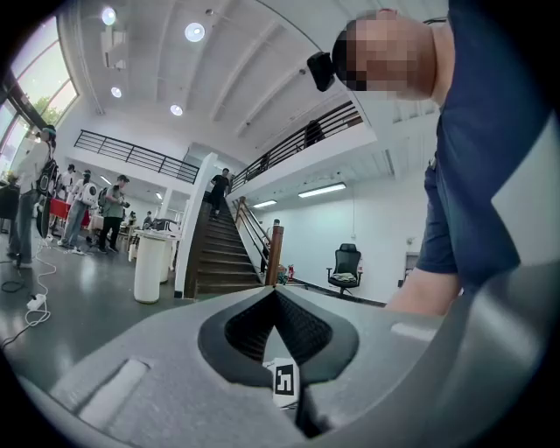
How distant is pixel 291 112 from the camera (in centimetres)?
465.3

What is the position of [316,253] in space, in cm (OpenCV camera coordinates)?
(95.1, 78.3, 321.9)

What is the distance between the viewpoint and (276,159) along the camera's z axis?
3686 millimetres

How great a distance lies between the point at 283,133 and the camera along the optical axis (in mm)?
5690

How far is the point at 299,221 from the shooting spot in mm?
3884

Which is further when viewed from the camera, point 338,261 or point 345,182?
point 345,182

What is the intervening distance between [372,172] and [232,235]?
366.8 centimetres

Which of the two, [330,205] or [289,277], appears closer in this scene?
[330,205]

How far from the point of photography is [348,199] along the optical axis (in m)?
2.879

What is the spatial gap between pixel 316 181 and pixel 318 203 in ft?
2.079

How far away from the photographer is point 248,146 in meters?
6.625

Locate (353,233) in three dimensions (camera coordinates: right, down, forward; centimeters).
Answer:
(161.5, 23.4, 264.2)

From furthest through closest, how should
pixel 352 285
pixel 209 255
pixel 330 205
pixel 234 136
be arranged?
pixel 234 136 > pixel 330 205 > pixel 209 255 > pixel 352 285

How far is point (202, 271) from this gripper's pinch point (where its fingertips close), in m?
2.268

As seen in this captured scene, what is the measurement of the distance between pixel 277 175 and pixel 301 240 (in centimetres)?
186.4

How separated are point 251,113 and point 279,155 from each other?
3.061 meters

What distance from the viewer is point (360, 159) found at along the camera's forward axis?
209.4 centimetres

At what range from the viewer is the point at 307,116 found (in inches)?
181.66

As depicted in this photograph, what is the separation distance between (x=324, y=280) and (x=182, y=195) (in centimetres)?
611.3

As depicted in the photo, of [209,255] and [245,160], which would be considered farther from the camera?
[245,160]

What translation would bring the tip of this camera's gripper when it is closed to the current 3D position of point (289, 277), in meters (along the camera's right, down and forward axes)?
(0.291, 1.528, 3.476)

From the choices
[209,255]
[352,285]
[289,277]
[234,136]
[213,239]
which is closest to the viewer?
[352,285]

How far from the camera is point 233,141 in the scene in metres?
6.112

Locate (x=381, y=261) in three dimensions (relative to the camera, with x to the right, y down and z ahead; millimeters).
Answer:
(1933, 734, 2076)

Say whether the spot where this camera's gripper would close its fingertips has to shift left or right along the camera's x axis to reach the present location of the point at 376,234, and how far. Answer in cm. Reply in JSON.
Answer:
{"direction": "right", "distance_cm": 193.0}

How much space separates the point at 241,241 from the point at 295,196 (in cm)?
222.1

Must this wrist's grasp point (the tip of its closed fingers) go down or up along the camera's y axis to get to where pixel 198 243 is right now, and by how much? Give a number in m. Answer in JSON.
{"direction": "down", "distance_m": 0.222}
